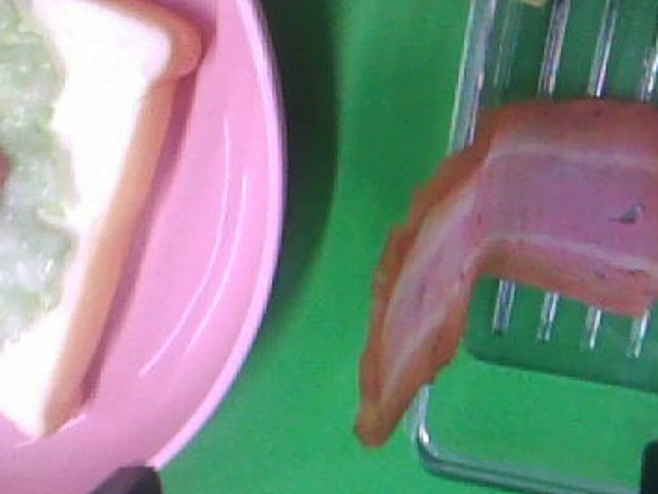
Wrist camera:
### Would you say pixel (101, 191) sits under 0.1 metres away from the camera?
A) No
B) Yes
A)

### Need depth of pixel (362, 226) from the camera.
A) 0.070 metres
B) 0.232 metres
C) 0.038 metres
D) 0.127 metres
B)

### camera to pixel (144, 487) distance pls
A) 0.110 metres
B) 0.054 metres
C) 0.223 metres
A)

